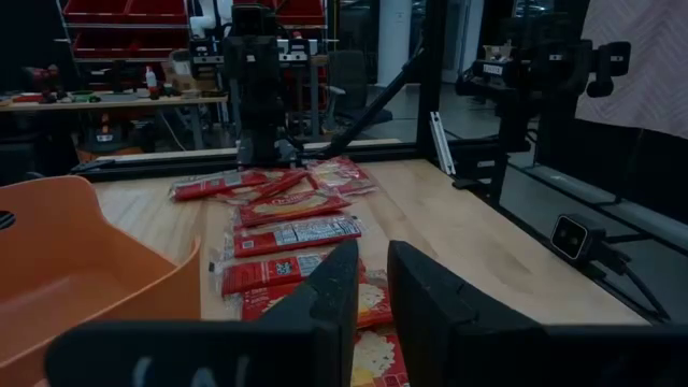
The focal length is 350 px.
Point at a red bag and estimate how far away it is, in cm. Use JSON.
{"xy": [277, 209], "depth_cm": 52.7}
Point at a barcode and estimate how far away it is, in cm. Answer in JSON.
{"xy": [309, 258], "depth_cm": 40.9}
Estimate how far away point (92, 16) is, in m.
2.87
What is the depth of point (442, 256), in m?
0.43
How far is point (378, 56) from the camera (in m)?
4.39
